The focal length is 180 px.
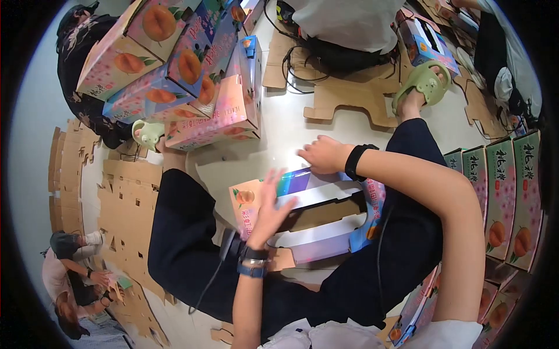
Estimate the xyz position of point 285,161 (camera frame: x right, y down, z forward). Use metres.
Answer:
(0.015, -0.026, 0.525)

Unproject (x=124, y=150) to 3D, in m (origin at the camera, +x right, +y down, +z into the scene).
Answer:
(-0.835, -0.108, 0.680)

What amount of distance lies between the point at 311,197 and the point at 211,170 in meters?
0.349

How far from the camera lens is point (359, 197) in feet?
1.603

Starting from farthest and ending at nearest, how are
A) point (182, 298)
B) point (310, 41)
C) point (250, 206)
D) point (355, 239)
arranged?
point (310, 41), point (250, 206), point (355, 239), point (182, 298)

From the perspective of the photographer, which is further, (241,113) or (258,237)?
(241,113)

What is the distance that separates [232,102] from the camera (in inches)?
14.91

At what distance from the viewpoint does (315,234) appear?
419mm

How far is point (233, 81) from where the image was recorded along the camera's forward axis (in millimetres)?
384

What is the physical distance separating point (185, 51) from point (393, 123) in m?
0.585

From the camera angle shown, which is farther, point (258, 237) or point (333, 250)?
point (333, 250)

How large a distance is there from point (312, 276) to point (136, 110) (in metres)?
0.640

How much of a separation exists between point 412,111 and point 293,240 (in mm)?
483

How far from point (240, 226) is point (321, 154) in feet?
0.920

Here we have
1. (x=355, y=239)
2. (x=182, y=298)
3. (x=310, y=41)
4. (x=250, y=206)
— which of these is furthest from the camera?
(x=310, y=41)

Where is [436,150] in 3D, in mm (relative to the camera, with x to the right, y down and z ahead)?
(346, -45, 282)

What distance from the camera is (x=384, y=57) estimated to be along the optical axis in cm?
49.1

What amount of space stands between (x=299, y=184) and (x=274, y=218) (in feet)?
0.459

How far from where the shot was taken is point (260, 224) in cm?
32.9

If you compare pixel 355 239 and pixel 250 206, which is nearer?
pixel 355 239

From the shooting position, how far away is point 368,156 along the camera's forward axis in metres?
0.259

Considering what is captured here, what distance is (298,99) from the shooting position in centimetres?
57.4

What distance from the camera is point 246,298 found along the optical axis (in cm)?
28.2
